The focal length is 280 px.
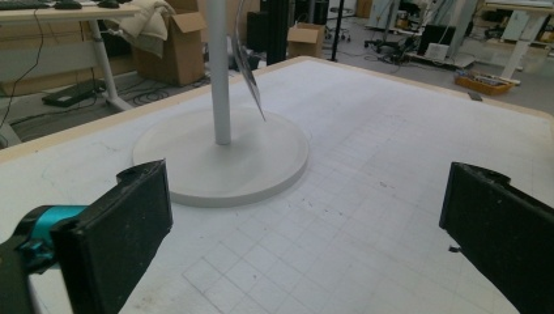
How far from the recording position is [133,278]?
6.8cm

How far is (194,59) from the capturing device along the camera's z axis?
2.19 m

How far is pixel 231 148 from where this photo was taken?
340 millimetres

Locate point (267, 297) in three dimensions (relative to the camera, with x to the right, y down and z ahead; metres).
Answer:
(-0.007, 0.100, 0.201)

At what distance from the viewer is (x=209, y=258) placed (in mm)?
225

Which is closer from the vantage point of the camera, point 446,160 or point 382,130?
point 446,160

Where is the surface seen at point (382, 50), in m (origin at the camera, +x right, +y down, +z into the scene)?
(1.302, -1.322, 3.505)

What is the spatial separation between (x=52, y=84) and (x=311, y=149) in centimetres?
233.0

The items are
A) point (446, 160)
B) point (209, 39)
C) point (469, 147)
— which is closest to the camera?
point (209, 39)

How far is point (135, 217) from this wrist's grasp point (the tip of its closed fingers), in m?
0.06

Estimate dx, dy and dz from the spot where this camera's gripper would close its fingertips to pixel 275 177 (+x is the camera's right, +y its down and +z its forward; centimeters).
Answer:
(-1.2, 1.4, 18.4)

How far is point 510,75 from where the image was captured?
2.91m

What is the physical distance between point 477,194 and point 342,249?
0.18 m

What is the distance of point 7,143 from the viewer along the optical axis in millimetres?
1359

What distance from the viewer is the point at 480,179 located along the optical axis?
0.07 metres

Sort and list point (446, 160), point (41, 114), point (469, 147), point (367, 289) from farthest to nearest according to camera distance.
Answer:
point (41, 114) > point (469, 147) > point (446, 160) > point (367, 289)

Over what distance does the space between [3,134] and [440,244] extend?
191.8 cm

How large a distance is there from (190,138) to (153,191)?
29.1 centimetres

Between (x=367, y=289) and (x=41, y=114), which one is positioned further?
(x=41, y=114)

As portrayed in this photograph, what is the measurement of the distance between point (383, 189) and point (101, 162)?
1.048ft

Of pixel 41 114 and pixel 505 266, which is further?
pixel 41 114

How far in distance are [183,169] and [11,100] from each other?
2248 mm

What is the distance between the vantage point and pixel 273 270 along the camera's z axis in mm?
220

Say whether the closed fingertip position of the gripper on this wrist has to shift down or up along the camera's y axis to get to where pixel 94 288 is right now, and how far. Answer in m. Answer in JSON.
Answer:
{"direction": "down", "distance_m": 0.018}

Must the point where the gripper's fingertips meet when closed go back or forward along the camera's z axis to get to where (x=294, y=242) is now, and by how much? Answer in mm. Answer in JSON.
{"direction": "forward", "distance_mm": 129}

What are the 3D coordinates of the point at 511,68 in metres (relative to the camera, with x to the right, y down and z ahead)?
(2.402, -0.905, 2.883)

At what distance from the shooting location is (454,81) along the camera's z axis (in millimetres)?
2746
